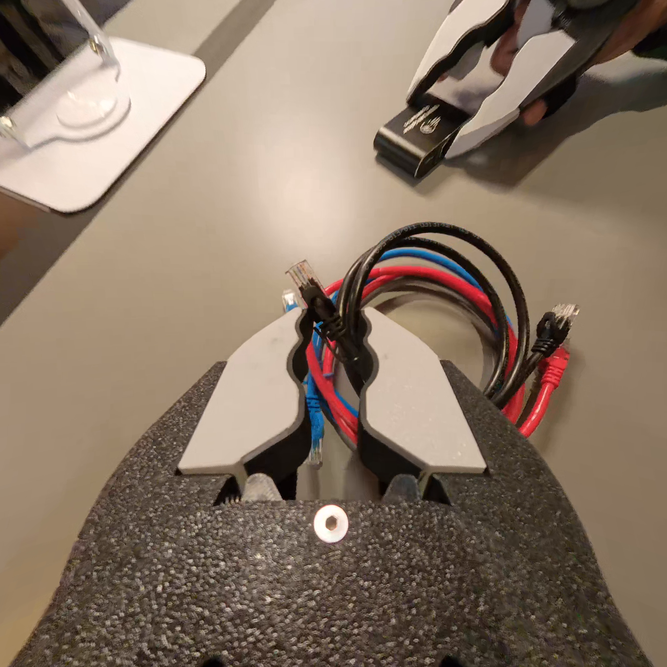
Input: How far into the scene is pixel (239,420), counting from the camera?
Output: about 7.3 cm
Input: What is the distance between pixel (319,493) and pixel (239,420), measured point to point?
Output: about 12.8 cm
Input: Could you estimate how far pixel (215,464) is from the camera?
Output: about 6.3 cm
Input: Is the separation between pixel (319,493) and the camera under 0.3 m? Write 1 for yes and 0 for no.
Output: 1
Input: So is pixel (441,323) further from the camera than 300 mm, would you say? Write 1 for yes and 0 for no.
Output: 0
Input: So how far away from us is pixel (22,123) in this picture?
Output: about 29.6 cm
